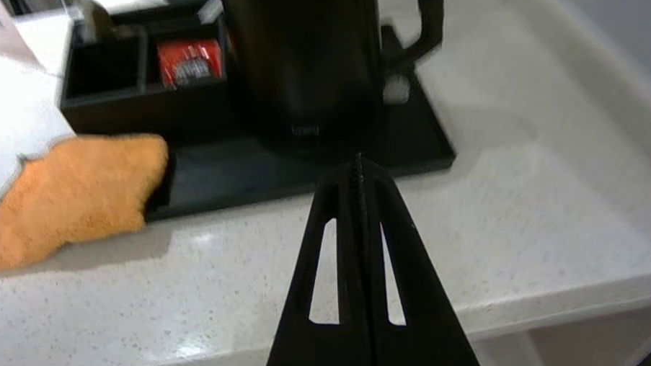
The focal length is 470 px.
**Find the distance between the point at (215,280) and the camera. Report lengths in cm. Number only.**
36

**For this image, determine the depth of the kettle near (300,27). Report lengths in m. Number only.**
0.36

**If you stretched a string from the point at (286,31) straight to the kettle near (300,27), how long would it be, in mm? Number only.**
12

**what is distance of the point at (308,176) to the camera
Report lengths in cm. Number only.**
42

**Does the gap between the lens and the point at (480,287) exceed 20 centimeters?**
Yep.

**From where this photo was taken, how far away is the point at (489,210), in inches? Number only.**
15

